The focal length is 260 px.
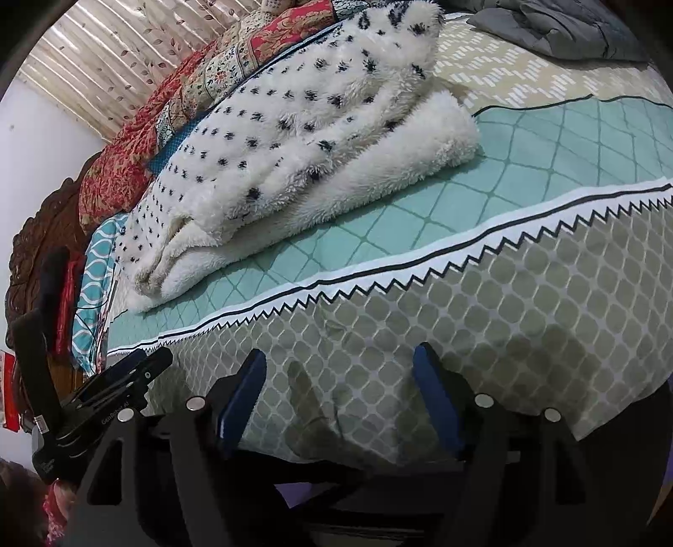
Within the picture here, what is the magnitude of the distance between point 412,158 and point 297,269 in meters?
0.093

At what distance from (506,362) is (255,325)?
14.4 centimetres

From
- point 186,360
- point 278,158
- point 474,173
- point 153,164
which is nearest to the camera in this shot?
point 474,173

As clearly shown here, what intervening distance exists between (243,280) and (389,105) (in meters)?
0.153

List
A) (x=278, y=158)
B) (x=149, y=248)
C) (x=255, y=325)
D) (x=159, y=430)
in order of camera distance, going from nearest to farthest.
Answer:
(x=159, y=430) → (x=278, y=158) → (x=255, y=325) → (x=149, y=248)

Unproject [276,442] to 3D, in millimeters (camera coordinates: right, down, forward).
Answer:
(-39, 98, 139)

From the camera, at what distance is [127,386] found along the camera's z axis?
125 millimetres

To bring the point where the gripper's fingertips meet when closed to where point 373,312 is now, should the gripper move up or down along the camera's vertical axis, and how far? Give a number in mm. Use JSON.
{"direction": "up", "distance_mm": 24}

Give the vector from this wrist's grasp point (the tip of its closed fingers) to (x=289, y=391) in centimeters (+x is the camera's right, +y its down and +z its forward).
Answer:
(-2.9, 2.3, 0.7)

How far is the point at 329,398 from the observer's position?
0.122 meters

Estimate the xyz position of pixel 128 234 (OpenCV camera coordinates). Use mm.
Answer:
(-311, -78, 283)

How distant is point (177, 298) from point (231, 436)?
0.246 meters

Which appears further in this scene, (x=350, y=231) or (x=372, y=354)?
(x=350, y=231)

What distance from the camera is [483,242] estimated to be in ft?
0.334

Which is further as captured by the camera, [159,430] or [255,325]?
[255,325]

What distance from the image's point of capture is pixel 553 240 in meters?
0.080

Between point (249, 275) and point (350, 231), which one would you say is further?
point (249, 275)

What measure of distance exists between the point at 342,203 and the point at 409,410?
0.367 ft

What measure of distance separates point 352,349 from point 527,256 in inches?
3.61

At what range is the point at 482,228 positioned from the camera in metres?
0.104

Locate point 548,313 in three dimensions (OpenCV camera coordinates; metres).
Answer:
(0.085, 0.011, 0.078)

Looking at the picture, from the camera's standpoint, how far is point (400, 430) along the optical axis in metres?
0.103

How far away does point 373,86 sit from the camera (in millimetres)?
113

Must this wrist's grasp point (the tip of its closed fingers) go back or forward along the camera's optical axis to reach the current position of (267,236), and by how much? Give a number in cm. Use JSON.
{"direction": "forward", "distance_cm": 3.1}

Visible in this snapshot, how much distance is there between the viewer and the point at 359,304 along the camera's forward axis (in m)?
0.127

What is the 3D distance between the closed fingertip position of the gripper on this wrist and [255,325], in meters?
0.064

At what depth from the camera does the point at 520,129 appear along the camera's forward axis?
0.098 metres
